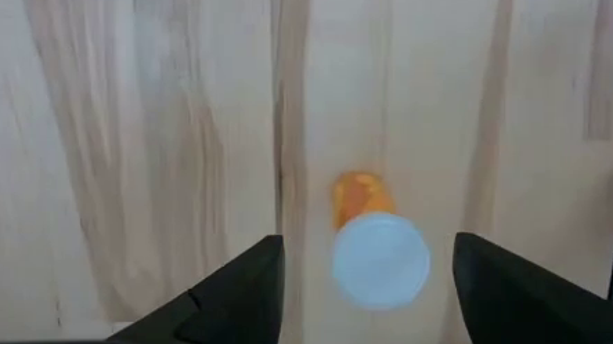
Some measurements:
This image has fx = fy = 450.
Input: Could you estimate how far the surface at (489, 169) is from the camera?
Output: 17.8 centimeters
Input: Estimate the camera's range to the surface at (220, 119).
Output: 17.1 centimeters
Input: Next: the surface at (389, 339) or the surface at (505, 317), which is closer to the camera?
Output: the surface at (505, 317)
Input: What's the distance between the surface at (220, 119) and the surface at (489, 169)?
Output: 10.8 centimeters
